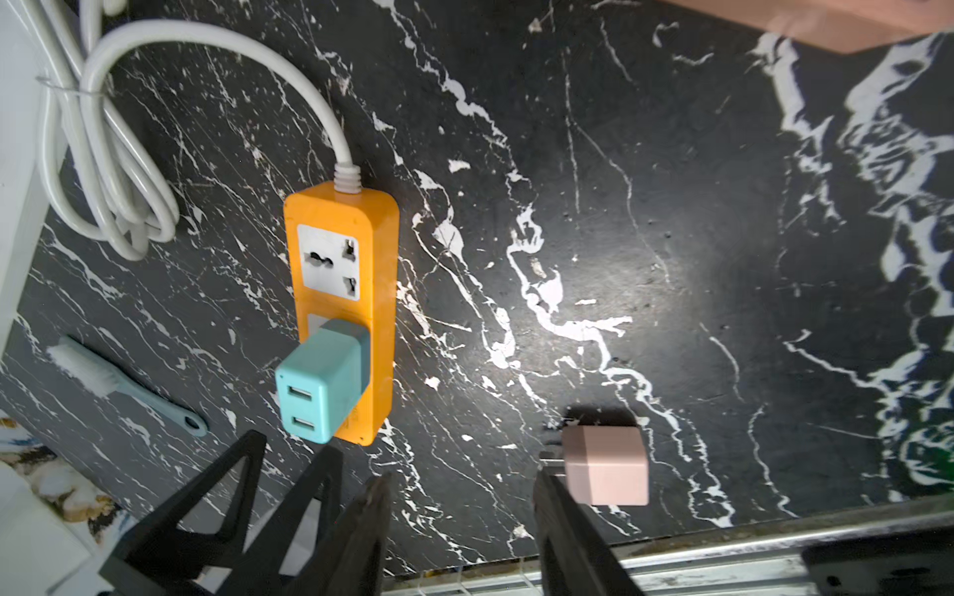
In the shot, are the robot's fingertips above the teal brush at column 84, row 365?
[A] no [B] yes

[A] no

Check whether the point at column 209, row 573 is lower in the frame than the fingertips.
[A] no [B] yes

[B] yes

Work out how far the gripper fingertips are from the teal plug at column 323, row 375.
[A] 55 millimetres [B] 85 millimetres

[B] 85 millimetres

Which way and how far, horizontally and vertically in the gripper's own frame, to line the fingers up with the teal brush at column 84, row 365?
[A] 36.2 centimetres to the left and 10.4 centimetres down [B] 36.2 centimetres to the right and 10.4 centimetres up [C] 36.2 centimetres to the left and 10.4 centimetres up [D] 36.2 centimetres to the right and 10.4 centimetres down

[A] 36.2 centimetres to the left and 10.4 centimetres down

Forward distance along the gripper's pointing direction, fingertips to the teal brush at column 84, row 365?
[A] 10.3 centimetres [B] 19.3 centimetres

[B] 19.3 centimetres

